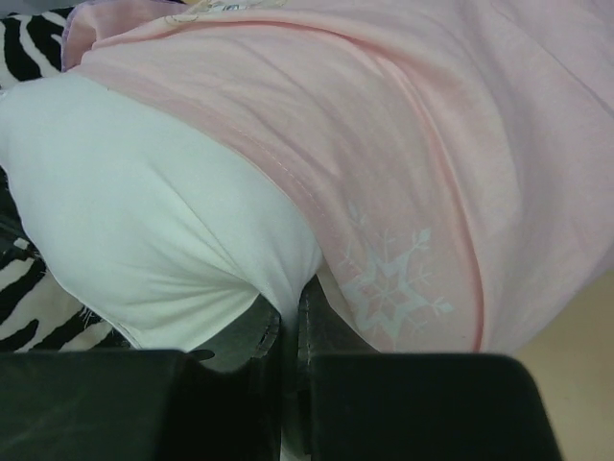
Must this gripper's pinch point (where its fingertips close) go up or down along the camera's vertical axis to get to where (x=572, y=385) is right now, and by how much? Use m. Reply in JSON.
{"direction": "down", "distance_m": 0.138}

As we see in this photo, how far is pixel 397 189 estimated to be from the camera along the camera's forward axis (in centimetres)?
15.2

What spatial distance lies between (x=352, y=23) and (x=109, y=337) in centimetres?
56.6

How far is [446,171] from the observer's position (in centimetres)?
16.2

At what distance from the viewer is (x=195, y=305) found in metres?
0.14

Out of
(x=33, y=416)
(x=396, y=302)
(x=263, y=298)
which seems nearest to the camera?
(x=33, y=416)

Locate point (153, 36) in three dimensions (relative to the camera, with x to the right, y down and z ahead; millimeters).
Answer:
(-71, -89, 170)

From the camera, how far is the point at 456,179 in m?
0.16

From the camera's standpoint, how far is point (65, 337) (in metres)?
0.53

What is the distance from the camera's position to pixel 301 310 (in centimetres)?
10.4

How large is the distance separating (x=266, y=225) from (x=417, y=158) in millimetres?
73

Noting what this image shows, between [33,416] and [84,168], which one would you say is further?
[84,168]

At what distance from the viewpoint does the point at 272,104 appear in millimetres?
142

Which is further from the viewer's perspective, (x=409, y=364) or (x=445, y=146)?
(x=445, y=146)

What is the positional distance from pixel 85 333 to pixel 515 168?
586mm

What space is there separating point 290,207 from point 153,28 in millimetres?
114

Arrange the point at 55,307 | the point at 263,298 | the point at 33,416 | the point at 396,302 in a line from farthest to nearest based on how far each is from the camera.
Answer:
1. the point at 55,307
2. the point at 396,302
3. the point at 263,298
4. the point at 33,416

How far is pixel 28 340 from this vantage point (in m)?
0.50

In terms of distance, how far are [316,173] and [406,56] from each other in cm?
7.1

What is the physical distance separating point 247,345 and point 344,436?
2.11 inches

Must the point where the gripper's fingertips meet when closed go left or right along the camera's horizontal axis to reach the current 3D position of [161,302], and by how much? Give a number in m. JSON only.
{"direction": "left", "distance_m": 0.049}

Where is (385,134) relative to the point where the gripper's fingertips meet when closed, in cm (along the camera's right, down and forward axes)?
(3.6, -5.9, 0.4)

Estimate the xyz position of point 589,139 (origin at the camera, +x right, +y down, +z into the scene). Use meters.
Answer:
(0.132, -0.044, 0.177)

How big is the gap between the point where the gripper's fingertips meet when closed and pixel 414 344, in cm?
5.6

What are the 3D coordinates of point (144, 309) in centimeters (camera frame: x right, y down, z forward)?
(-6.3, 2.9, 14.3)

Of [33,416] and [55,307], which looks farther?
[55,307]

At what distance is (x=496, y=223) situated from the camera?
6.45 inches
